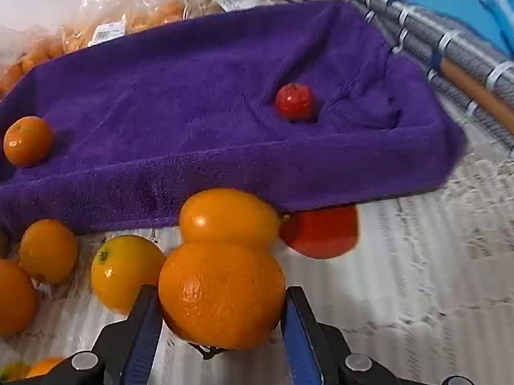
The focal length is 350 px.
Looking at this image, is the small red fruit near [295, 102] too wide for a gripper whose fingers open to 0.9 cm?
[1] Yes
[2] No
=> [1] Yes
Where is the small red fruit near [295, 102] relative to the towel near [156, 117] in the image, left or right?
[1] left
[2] right
=> [2] right
